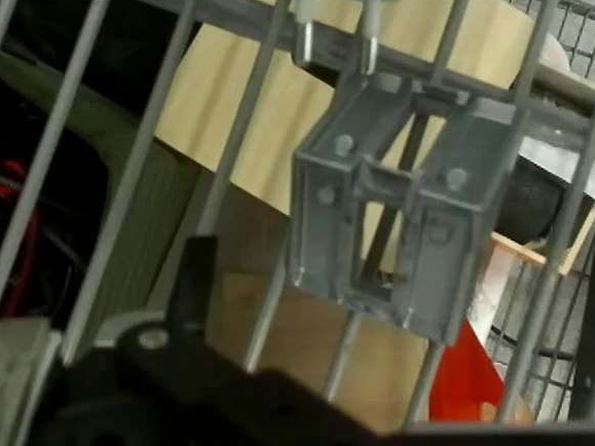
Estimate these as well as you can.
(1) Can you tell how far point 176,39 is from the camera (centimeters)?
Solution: 18.0 cm
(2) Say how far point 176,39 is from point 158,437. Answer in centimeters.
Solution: 9.9 cm
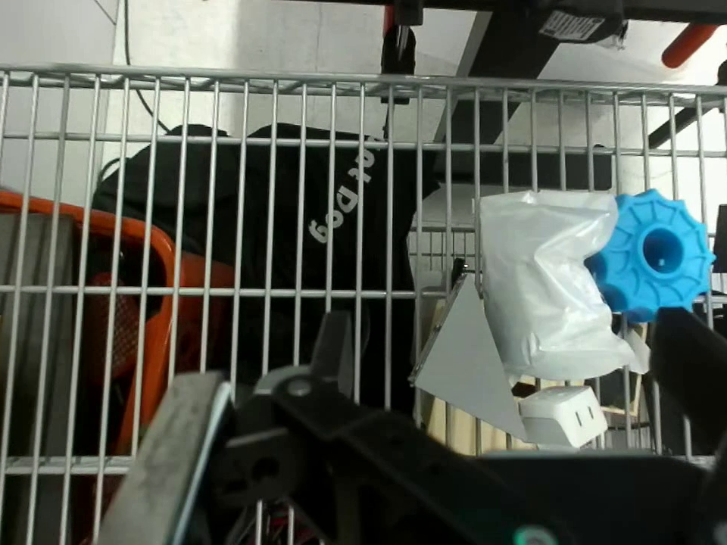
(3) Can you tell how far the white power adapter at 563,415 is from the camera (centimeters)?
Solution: 32.1 cm
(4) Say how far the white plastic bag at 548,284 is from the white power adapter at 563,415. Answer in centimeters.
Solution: 7.9 cm
